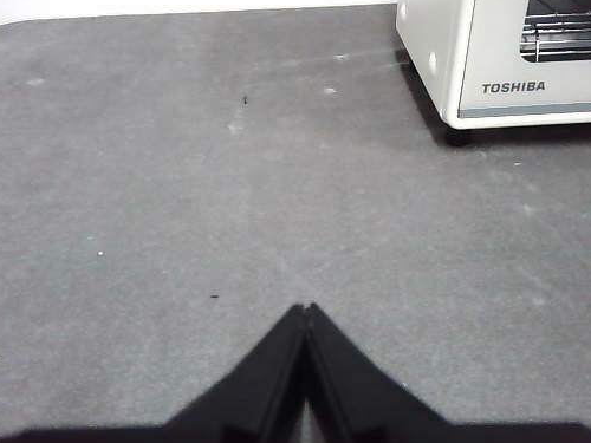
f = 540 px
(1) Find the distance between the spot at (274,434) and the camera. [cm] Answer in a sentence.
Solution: From the lens, the spot at (274,434) is about 8.5 cm away.
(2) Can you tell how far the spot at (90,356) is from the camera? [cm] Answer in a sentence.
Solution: The spot at (90,356) lies at roughly 25.4 cm from the camera.
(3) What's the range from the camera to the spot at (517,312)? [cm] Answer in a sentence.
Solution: From the lens, the spot at (517,312) is about 26.2 cm away.
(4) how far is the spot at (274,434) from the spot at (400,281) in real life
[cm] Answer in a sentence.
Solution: The Euclidean distance from the spot at (400,281) to the spot at (274,434) measures 20.6 cm.
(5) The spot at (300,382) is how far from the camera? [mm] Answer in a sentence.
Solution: The distance between the lens and the spot at (300,382) is 111 mm.
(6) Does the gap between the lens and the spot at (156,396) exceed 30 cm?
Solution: No.
